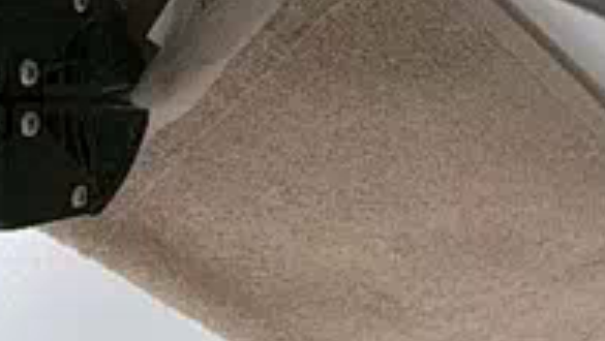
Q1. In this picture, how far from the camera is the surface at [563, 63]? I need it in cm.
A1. Somewhere near 24.1 centimeters.

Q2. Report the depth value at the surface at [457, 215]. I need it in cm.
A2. 28.5 centimeters or so.

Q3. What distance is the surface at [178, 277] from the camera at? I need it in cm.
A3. I'd say 29.1 centimeters.

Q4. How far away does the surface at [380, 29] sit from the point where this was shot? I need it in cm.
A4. Close to 23.7 centimeters.

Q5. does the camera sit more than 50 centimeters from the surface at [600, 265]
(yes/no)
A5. No

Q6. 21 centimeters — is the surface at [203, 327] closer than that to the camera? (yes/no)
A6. No

